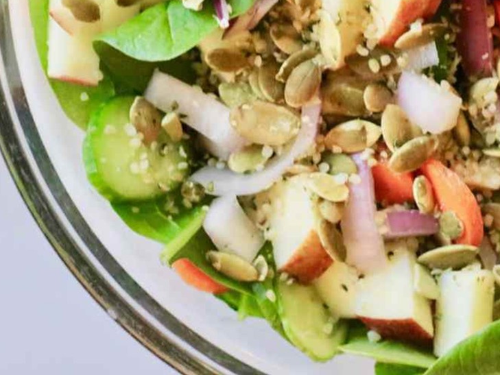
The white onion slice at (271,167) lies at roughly 47.4 cm from the camera.
